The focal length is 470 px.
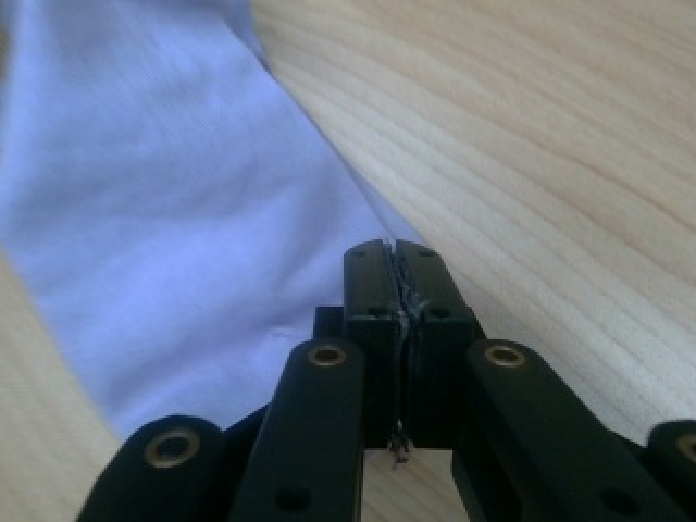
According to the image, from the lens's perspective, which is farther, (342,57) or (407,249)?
(342,57)

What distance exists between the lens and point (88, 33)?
16.3 cm

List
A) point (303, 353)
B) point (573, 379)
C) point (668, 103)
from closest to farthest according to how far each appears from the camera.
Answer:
point (303, 353), point (573, 379), point (668, 103)

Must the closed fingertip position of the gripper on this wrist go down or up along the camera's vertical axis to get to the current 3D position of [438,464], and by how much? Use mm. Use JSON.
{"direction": "down", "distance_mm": 44}

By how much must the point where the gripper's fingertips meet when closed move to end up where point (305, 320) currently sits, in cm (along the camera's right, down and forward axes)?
(-1.9, 1.0, 1.5)

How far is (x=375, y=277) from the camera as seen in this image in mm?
86

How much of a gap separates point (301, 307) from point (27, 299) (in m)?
0.087

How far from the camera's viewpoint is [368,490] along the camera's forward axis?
4.52 inches

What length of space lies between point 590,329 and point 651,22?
11.0 cm

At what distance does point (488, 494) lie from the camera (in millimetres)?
65

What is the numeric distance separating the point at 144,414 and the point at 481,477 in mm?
98

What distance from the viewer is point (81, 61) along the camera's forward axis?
0.161 meters

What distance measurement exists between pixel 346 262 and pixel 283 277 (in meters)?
0.045

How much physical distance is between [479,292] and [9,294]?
0.467 ft

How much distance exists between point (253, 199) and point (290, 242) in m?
0.019

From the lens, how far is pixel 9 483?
4.94 inches

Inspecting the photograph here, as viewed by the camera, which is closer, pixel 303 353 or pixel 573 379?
pixel 303 353

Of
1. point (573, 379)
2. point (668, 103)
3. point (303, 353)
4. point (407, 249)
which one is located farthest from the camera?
point (668, 103)

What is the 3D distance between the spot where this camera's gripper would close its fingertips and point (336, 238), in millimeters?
32

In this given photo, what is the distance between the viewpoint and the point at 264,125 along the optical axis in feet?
0.502

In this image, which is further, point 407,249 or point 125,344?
point 125,344

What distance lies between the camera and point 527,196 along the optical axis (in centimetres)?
14.2

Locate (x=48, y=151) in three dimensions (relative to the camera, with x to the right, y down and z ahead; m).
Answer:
(-0.099, -0.036, 0.154)

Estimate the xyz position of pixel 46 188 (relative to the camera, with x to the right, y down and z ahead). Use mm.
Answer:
(-98, -24, 152)

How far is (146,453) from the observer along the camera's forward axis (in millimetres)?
54

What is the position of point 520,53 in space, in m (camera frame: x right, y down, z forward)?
(0.058, -0.070, 0.159)

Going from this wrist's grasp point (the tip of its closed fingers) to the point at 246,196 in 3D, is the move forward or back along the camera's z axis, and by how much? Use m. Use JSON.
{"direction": "forward", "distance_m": 0.033}
